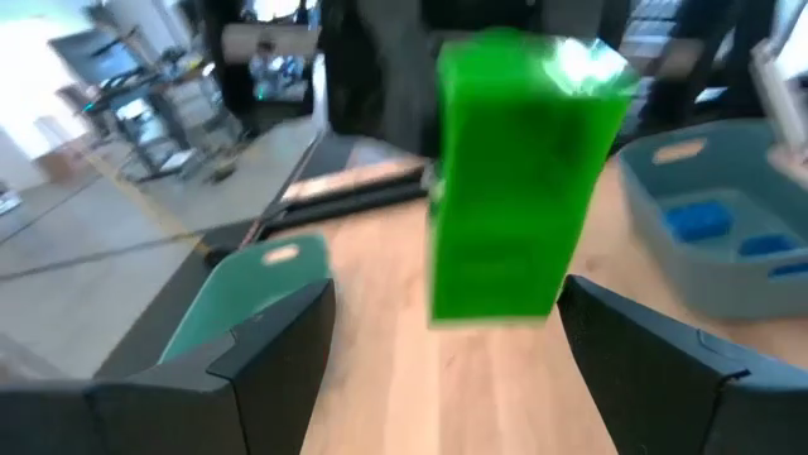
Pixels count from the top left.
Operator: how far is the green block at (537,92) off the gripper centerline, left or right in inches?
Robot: 0.5 to the right
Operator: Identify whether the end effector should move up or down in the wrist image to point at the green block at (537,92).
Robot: up
